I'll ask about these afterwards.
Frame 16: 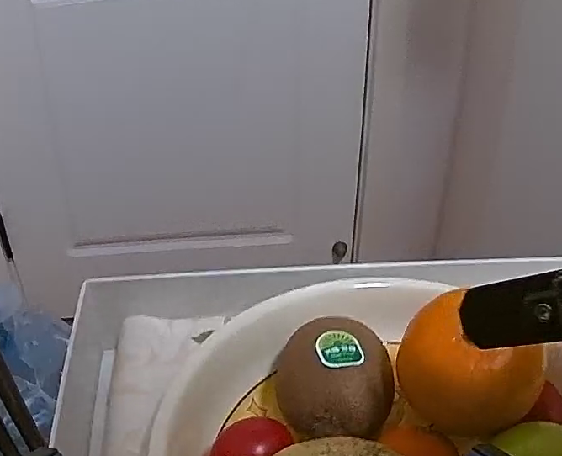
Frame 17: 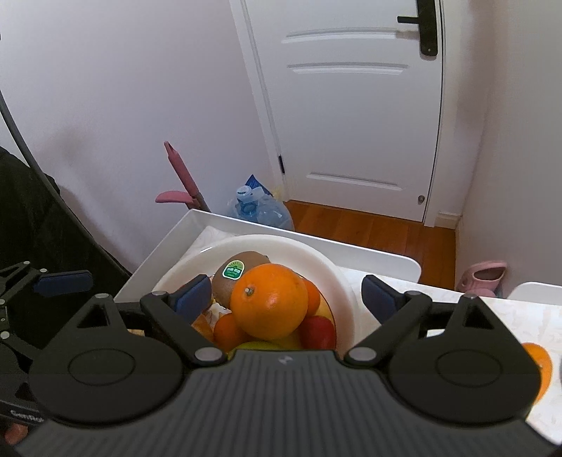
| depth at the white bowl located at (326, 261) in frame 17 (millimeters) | 221 |
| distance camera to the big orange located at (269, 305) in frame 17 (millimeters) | 157 |
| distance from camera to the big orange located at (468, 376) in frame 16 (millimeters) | 203 |
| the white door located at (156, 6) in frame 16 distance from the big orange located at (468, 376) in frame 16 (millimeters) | 965 |
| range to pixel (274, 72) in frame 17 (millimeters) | 969 |
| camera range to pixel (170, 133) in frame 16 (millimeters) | 1156 |
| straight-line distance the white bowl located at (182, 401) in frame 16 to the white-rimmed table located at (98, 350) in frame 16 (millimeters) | 61 |
